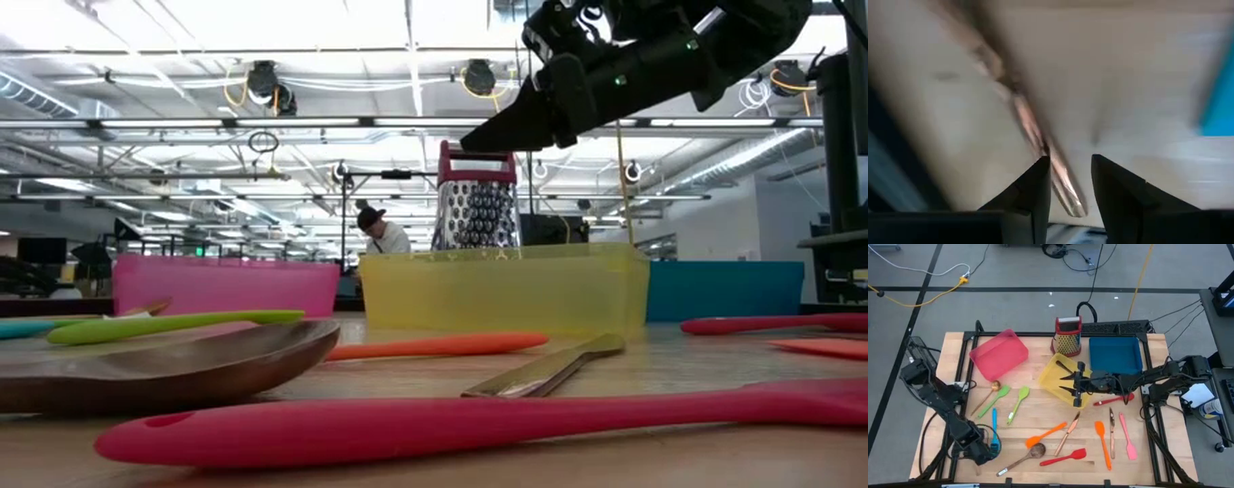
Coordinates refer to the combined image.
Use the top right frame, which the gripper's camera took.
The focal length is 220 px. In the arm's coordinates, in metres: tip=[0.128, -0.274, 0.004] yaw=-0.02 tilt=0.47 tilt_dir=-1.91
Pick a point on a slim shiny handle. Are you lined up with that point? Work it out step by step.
Slim shiny handle: at (1034, 132)
Going straight down, the gripper lands at: (1070, 150)
Error right in the picture ≈ -0.019 m
Error up in the picture ≈ 0.010 m
Picture right, in the arm's axes = (cos(yaw), sin(yaw)) = (cos(-0.02), sin(-0.02)) = (1.000, -0.020)
Picture up, in the arm's axes = (-sin(yaw), cos(yaw)) = (0.020, 1.000)
Move = error right × picture right + error up × picture up = -0.019 × (1.000, -0.020) + 0.010 × (0.020, 1.000) = (-0.019, 0.010) m
New position = tip + move = (0.128, -0.274) + (-0.019, 0.010) = (0.109, -0.264) m
Length of the move = √((-0.019)² + 0.010²) = 0.021 m
Lined up (within 0.02 m)? 0.021 ≥ 0.02, so no
